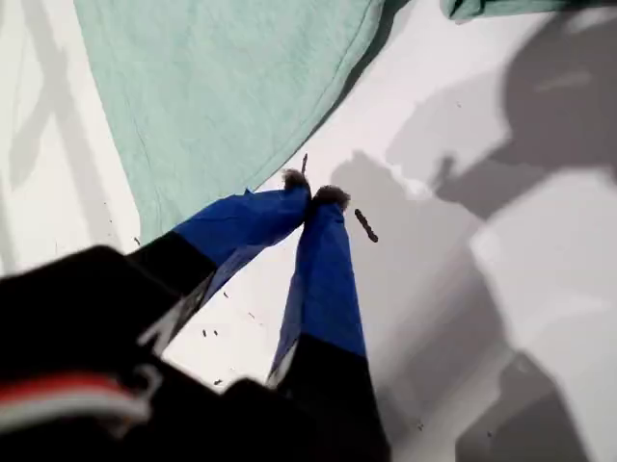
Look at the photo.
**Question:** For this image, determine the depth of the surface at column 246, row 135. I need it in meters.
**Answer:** Approximately 0.243 meters

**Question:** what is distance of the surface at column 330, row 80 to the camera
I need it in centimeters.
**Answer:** Approximately 21.2 centimeters

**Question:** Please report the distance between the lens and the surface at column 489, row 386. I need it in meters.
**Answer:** Approximately 0.185 meters

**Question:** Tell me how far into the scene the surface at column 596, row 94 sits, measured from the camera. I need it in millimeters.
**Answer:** Approximately 159 millimeters

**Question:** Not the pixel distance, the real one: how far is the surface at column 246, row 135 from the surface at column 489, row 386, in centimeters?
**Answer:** Approximately 16.0 centimeters

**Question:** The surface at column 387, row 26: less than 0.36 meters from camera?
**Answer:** Yep

